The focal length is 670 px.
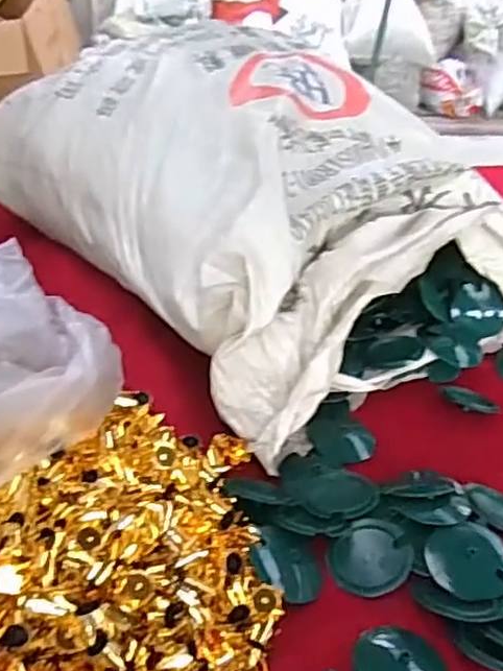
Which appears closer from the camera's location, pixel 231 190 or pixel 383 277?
pixel 231 190

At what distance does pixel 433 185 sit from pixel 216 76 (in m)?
0.298

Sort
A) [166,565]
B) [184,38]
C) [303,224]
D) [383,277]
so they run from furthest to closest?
[184,38]
[383,277]
[303,224]
[166,565]

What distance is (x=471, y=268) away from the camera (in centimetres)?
88.1

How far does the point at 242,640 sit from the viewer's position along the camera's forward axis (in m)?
0.506

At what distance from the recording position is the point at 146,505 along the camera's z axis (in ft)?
1.865

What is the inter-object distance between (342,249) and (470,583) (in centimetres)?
36.9

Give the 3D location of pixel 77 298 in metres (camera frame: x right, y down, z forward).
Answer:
(-0.248, -0.051, 0.971)

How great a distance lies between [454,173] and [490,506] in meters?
0.420

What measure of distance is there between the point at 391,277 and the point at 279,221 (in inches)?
7.80

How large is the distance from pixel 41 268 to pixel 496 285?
650 mm

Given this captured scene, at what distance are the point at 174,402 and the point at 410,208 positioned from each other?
379 mm

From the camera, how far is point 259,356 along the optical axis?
2.189 feet

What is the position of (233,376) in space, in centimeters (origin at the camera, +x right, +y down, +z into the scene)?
(-1.8, 4.1, 67.0)

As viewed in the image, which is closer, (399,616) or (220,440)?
(399,616)

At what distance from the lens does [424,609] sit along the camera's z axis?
555mm

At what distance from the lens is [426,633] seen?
540mm

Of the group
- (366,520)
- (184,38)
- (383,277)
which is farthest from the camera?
(184,38)

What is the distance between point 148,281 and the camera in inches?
30.91

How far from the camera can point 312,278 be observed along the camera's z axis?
2.416ft

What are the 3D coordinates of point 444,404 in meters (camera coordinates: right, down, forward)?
(0.236, 0.085, 0.824)

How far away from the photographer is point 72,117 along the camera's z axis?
3.107 feet
